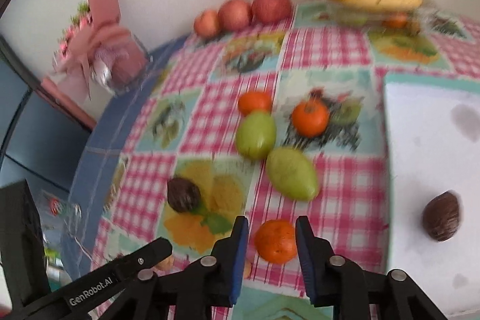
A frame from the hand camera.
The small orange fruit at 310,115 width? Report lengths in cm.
3.7 cm

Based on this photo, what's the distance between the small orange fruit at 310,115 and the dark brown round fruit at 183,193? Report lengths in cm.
14.5 cm

